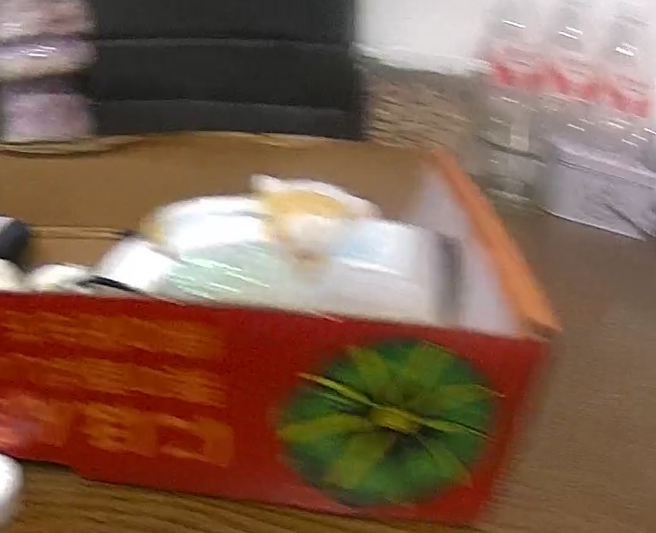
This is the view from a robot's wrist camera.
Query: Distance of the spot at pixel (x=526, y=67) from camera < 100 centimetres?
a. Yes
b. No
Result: a.
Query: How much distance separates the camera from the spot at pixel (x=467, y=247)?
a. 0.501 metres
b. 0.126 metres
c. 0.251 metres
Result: c.
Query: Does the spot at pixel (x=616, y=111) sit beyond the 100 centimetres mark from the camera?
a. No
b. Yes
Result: a.
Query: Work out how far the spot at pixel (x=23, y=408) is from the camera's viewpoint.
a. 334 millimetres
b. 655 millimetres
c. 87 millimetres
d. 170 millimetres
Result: d.
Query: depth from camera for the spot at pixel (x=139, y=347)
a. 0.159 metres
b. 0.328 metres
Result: a.
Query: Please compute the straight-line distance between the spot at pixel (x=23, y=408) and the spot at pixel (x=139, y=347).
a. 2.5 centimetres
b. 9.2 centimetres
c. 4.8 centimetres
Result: c.
